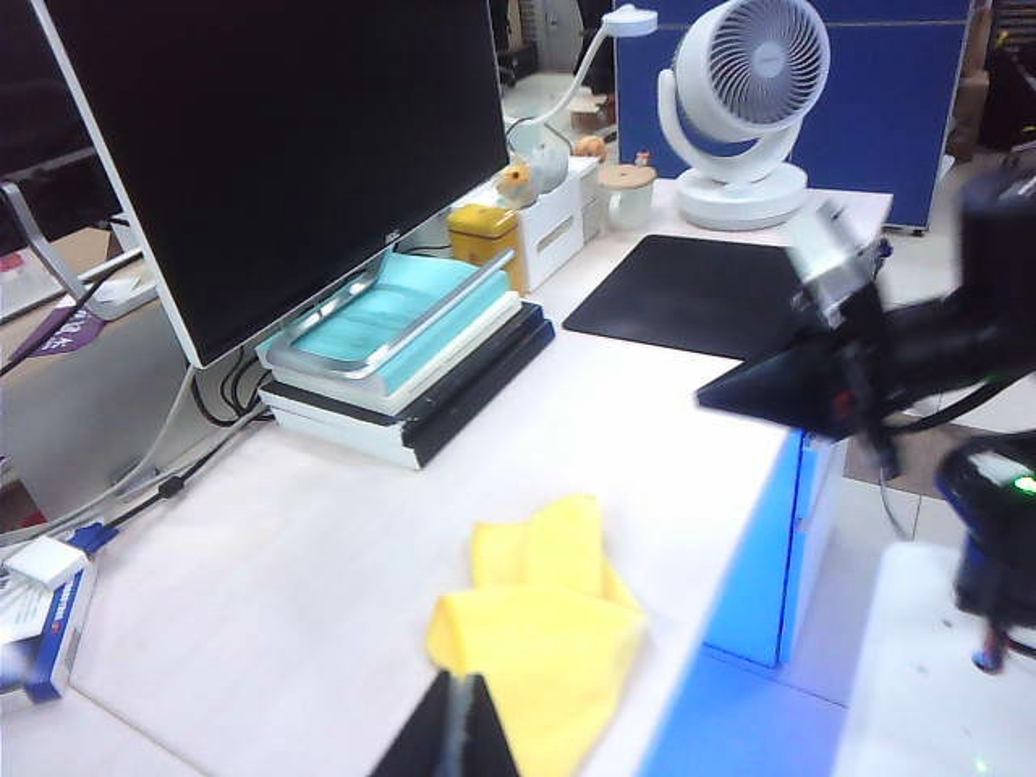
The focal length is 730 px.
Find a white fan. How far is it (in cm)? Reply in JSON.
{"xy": [747, 76], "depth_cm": 106.9}
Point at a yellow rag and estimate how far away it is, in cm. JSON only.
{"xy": [547, 624], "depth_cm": 54.4}
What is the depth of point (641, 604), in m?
0.589
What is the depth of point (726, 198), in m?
1.166
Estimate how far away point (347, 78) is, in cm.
70.1
